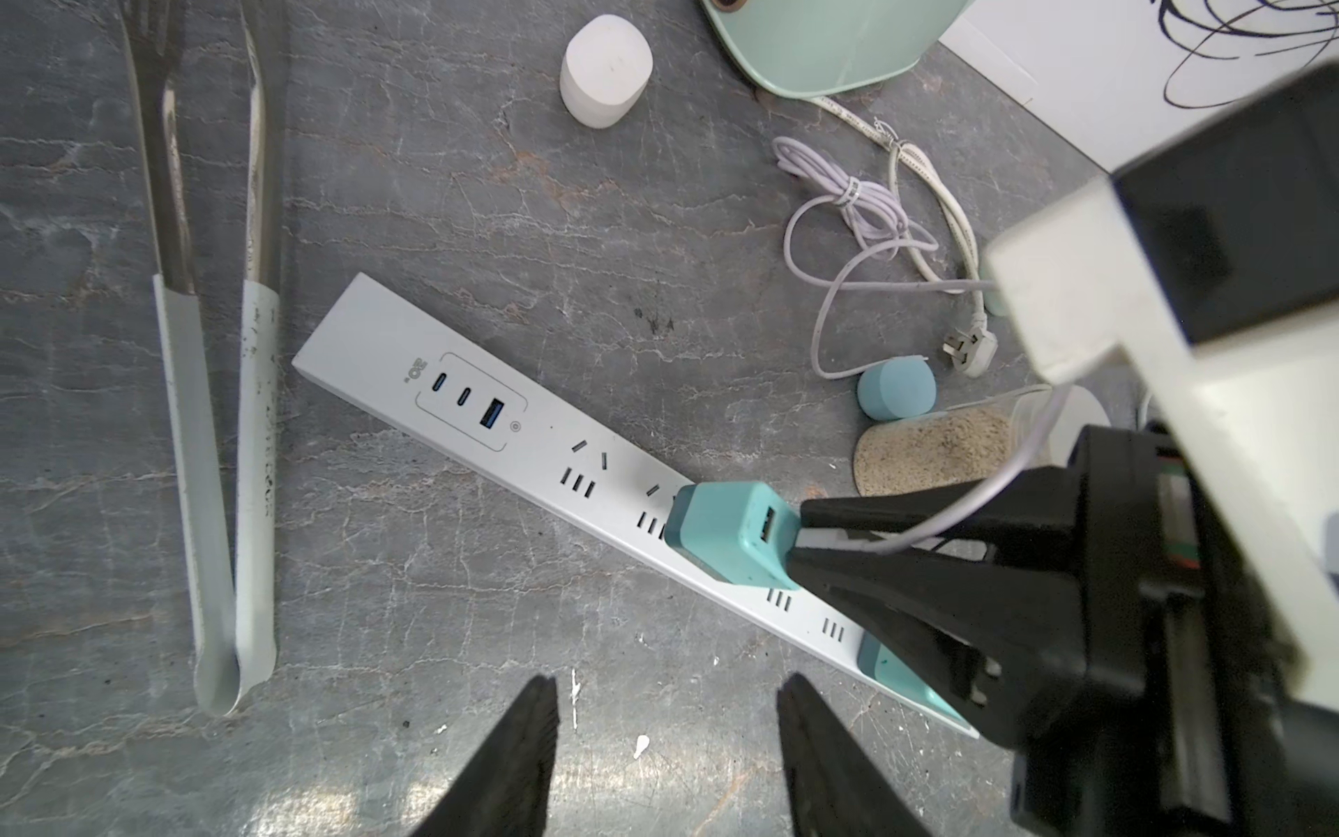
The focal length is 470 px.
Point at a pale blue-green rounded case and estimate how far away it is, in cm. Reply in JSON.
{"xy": [896, 392], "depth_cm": 33.0}
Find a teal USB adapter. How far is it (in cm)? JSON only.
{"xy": [724, 532], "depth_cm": 16.8}
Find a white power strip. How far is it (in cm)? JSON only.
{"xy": [471, 413], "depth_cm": 20.0}
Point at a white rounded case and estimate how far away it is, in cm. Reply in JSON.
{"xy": [604, 70], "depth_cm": 26.0}
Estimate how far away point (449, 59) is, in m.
0.249
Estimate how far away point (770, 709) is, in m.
0.278
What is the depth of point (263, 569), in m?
0.175
